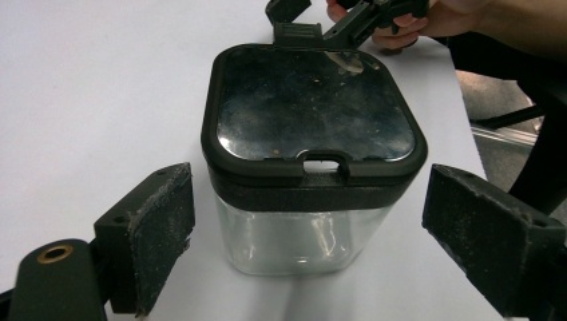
In reality, the container is 6.9 cm wide.
Measured end to end, the container is approximately 10.5 cm.
